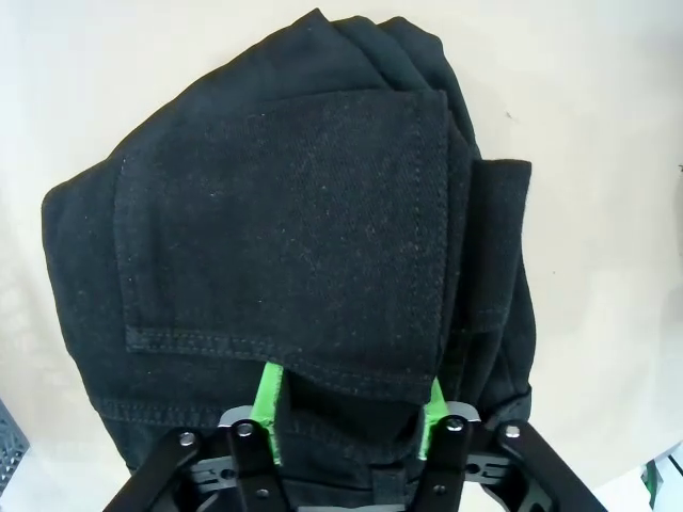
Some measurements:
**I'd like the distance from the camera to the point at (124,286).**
About 0.13 meters

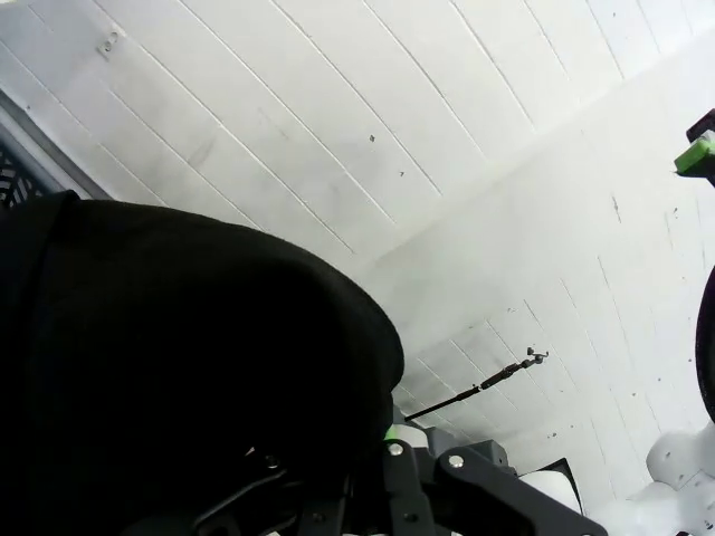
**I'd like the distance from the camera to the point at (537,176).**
About 1.22 meters

